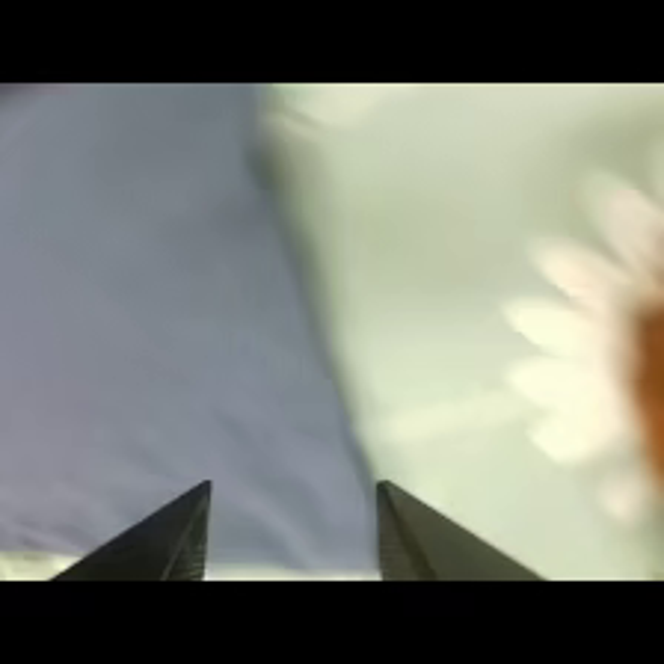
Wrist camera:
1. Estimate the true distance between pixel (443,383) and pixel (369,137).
~9 cm
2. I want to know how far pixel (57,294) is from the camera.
~34 cm
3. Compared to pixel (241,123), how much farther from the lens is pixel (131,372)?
~8 cm
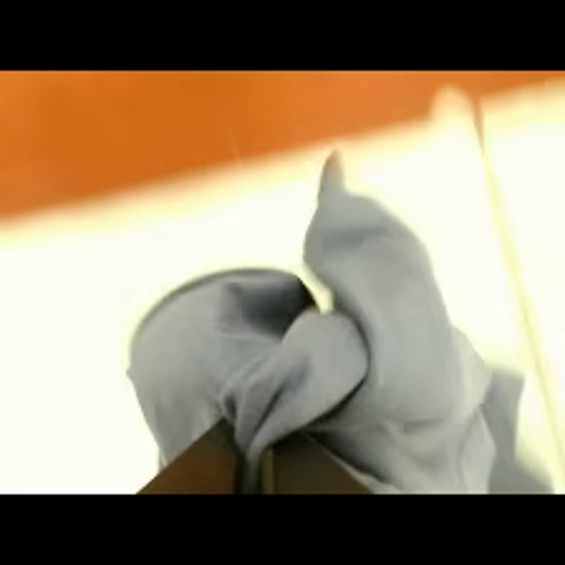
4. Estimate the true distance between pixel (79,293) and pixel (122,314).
~4 cm
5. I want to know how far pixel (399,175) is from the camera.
~52 cm
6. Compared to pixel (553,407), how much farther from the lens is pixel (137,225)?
~8 cm
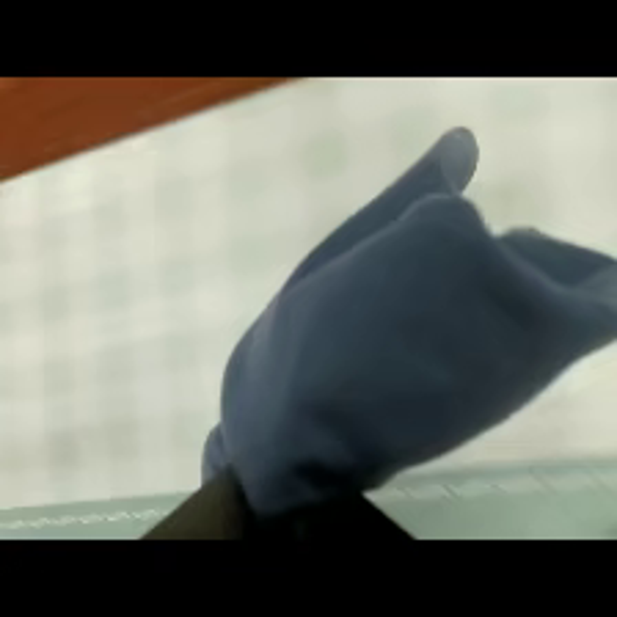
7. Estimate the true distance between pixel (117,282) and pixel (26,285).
~12 cm
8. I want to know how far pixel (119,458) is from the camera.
~65 cm
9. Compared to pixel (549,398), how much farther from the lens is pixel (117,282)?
~17 cm
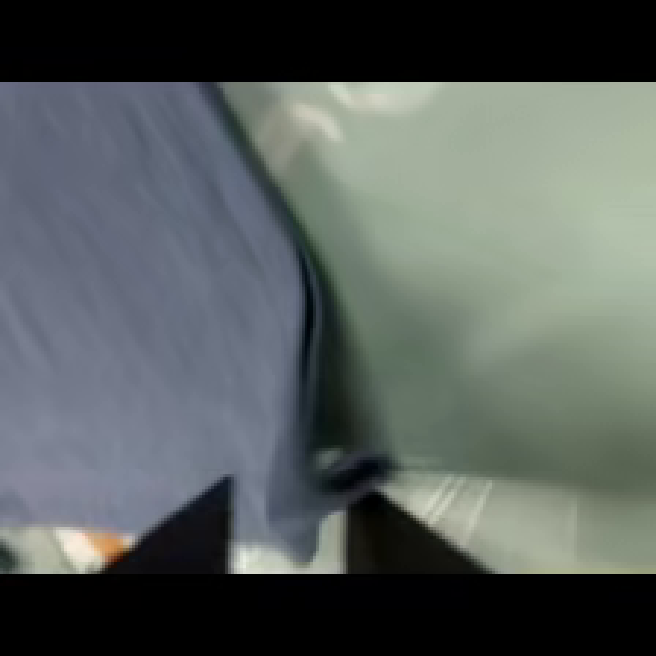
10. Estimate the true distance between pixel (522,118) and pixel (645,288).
~3 cm
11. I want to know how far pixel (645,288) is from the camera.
~11 cm
